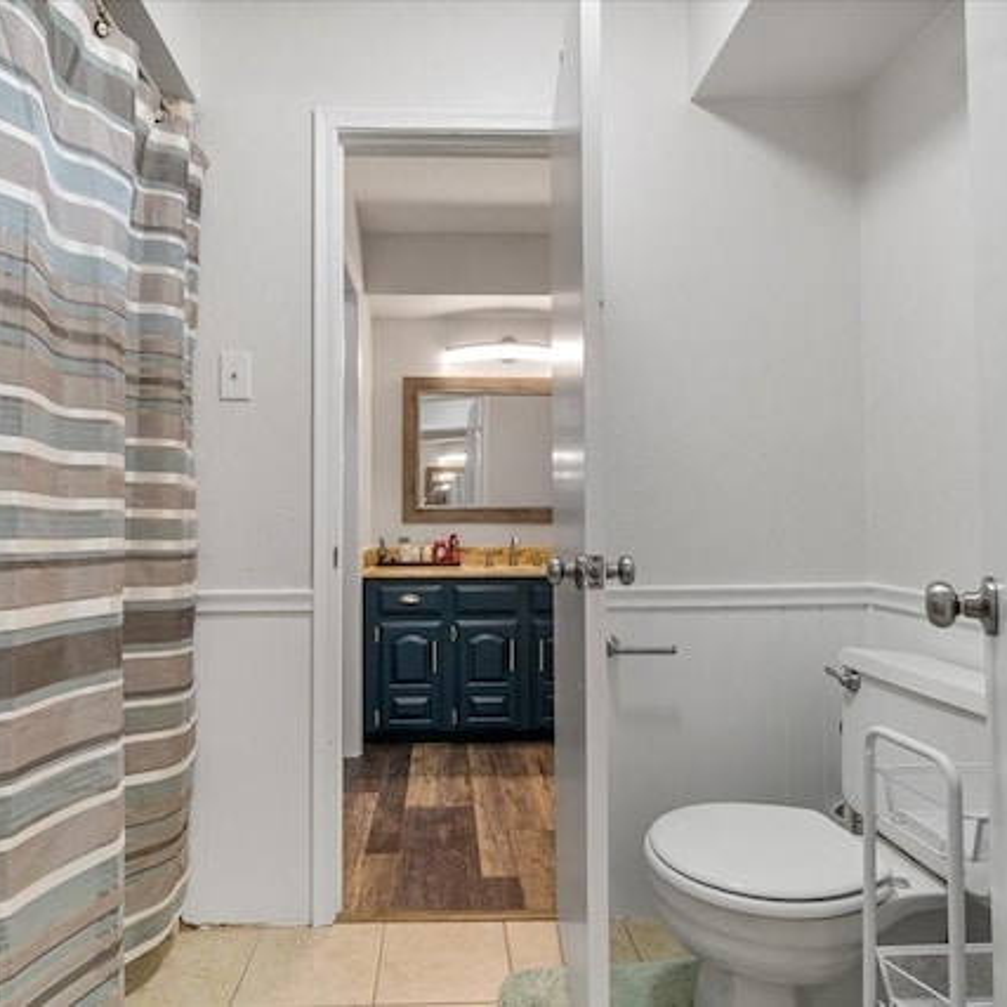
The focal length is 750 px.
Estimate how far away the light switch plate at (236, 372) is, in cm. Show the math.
Endpoints: (236, 349), (236, 402)
Physical size ~ 13.0 cm
Size in pixels = 402 - 349 = 53 px
Depth = focal length * physical size / size in pixels = 750 * 13.0 / 53 = 184.0 cm
